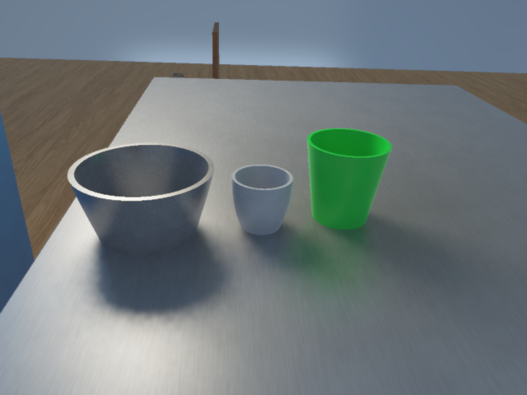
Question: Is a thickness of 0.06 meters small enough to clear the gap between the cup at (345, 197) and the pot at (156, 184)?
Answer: Yes

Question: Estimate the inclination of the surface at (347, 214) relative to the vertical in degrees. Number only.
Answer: 9

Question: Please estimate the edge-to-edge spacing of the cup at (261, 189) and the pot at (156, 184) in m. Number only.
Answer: 0.02

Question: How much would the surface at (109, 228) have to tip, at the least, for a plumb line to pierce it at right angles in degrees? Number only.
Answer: 74

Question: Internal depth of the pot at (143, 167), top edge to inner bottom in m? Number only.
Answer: 0.06

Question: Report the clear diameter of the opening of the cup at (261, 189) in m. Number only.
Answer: 0.05

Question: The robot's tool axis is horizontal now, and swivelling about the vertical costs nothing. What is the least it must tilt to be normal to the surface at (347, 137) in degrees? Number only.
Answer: 9

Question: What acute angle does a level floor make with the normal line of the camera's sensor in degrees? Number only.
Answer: 27

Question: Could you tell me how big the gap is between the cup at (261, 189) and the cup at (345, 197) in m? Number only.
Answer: 0.02

